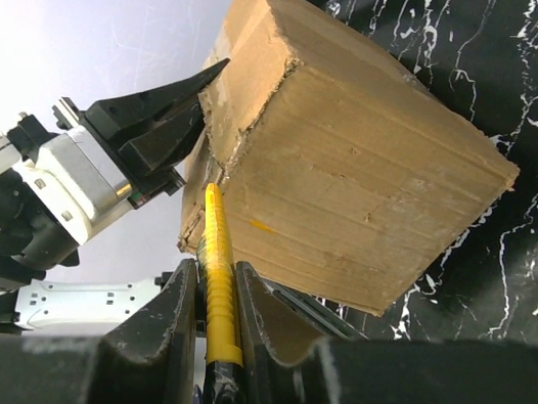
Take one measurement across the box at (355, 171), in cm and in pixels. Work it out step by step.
Real size ≈ 19.9 cm
Endpoints: (203, 108), (474, 221)
Size in pixels = √((474 - 203)² + (221 - 108)²) = 294 px
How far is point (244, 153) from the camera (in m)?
0.230
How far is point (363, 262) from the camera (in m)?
0.287
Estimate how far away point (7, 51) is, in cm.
69.6
